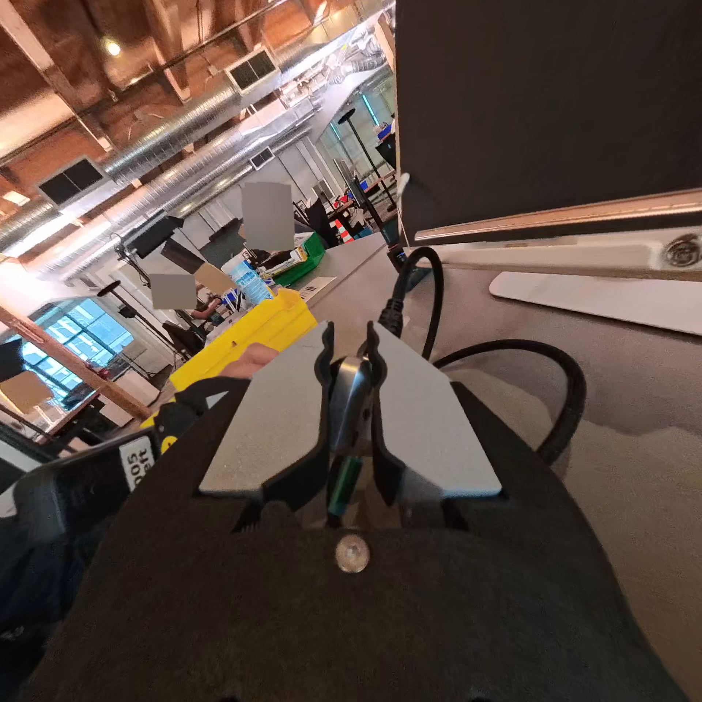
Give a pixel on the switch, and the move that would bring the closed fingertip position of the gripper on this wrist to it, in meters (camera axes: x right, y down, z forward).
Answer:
(351, 399), offset (0.001, 0.036, -0.018)

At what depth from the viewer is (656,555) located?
0.390 ft

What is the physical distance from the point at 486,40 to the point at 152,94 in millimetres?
5743

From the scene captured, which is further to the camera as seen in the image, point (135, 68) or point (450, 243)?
point (135, 68)

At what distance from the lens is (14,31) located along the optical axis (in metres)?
2.127

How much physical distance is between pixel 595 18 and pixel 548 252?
0.337 feet

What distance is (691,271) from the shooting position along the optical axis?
111 millimetres

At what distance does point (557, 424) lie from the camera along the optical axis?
0.589ft

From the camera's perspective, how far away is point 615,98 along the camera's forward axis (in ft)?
0.435

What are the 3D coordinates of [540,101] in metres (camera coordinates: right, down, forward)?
(0.105, -0.138, 0.163)

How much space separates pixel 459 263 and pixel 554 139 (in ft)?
0.283

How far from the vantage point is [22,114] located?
313.2 cm

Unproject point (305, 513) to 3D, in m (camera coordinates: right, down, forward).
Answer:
(-0.038, 0.135, 0.245)

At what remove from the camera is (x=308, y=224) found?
2.521 metres

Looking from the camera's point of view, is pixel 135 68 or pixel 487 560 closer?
pixel 487 560

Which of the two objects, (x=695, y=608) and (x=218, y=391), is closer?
(x=695, y=608)

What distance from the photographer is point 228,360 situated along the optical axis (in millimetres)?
394

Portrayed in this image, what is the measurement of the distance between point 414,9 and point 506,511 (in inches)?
14.85
